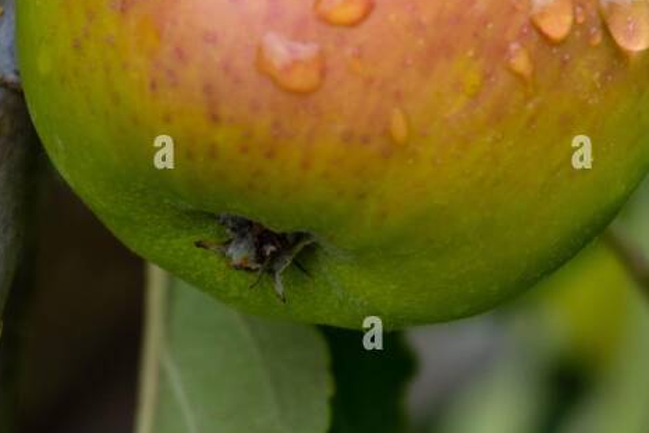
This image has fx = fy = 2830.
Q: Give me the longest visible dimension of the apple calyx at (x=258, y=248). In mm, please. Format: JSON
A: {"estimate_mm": 11}
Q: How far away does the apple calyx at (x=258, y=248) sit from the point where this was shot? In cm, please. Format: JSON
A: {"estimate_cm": 28.1}
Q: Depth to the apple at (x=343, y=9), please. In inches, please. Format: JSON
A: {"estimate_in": 10.3}
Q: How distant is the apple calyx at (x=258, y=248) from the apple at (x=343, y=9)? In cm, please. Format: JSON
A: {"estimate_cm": 3.3}
